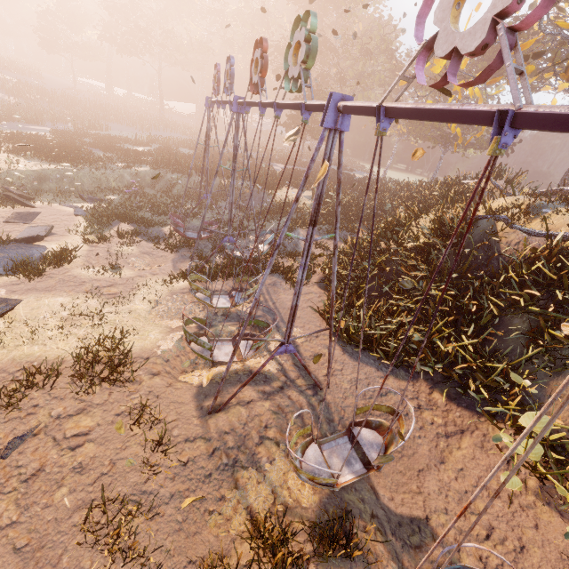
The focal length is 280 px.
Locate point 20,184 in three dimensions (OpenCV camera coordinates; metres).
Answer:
(-14.79, -5.59, 15.91)

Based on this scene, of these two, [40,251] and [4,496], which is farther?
[40,251]

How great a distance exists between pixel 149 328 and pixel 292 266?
21.8 feet

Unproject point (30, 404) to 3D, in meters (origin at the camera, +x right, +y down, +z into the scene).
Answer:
(-5.19, 2.44, 5.82)

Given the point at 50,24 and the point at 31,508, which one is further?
the point at 50,24

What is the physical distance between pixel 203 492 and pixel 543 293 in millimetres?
9603

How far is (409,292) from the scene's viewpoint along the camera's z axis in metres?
9.52

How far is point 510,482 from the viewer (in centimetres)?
519

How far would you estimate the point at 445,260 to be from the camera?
374 inches

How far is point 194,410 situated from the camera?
6355 mm

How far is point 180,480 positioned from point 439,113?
21.7ft

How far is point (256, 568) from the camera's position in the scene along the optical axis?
4.50m

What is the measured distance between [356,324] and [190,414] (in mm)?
5342

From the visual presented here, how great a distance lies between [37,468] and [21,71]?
67900 mm

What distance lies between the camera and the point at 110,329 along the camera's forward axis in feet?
25.9

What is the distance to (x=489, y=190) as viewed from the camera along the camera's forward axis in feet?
55.6

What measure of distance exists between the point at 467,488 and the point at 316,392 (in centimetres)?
369

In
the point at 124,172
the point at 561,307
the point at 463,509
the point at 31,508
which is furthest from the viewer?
the point at 124,172

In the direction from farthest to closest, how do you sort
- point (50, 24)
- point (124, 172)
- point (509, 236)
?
point (50, 24) → point (124, 172) → point (509, 236)

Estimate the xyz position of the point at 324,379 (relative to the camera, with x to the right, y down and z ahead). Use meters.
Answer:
(1.10, 2.58, 7.75)

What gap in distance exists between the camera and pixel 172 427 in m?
5.91

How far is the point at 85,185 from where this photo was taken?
17750 mm

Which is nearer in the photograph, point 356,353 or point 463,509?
point 463,509
